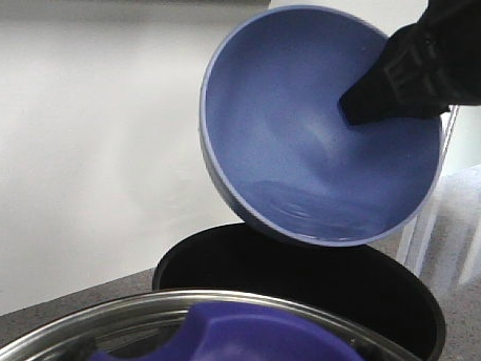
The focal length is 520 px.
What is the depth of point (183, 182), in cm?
54.9
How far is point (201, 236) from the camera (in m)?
0.36
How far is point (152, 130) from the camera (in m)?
0.50
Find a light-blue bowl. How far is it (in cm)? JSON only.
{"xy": [309, 177], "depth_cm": 34.5}
